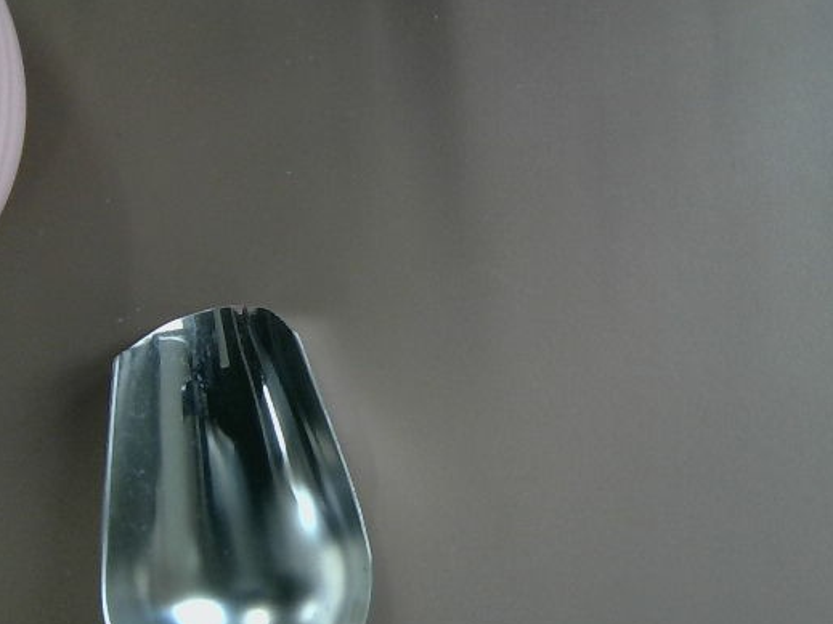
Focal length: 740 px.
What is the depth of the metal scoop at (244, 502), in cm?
26.8
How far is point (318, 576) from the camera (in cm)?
27.9
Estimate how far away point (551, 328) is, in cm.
30.1
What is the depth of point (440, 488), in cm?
30.6
